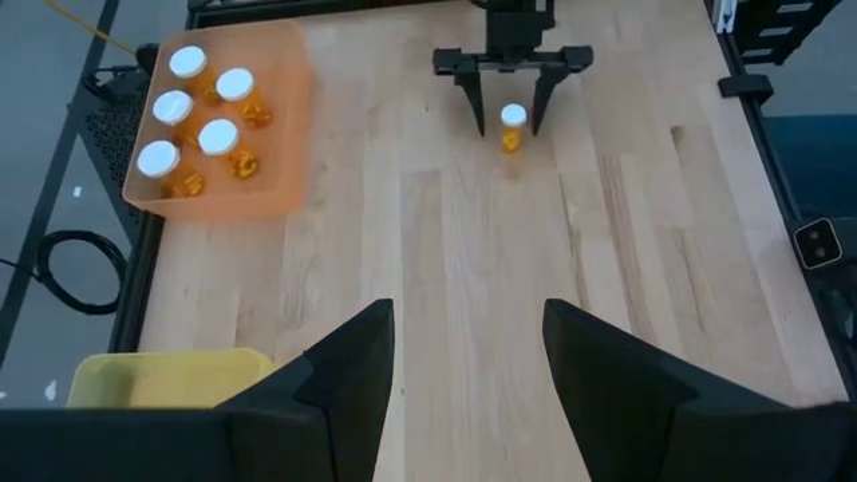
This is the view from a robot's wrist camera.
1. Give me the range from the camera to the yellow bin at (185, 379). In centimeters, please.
46.1 cm
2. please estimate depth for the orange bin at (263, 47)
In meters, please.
0.579 m
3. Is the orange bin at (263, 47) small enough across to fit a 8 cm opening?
no
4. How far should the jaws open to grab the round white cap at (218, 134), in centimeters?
4.6 cm
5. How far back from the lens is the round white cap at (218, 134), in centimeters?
49.3 cm
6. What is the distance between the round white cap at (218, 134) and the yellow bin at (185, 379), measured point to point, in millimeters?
273 mm
